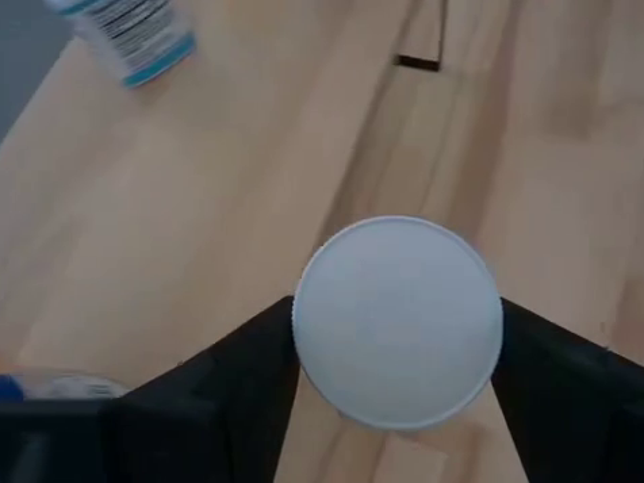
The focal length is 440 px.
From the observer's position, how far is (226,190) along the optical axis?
22.1cm

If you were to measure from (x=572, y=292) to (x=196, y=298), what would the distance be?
264 mm

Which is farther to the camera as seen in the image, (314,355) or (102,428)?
(314,355)

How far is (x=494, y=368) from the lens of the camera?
9.5 centimetres

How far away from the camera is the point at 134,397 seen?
0.061 metres

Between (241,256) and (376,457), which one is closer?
(241,256)

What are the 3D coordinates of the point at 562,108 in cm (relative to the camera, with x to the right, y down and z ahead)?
(20.7, -11.5, 36.1)

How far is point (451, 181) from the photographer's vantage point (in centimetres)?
35.8

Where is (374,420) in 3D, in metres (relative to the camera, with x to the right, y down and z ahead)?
(0.010, 0.035, 0.085)

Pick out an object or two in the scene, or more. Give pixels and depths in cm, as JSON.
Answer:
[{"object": "white cap", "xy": [395, 322], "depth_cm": 8.9}]

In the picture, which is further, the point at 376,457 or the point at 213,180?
the point at 376,457

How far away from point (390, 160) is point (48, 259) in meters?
0.258

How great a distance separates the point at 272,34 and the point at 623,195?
28.7cm

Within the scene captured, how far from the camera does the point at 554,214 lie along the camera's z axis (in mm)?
331

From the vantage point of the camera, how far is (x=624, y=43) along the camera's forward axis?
0.371m

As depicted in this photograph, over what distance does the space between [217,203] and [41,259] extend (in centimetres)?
9.3

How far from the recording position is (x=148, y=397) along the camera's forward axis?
0.200 ft

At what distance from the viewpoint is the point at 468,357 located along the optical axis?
87 mm
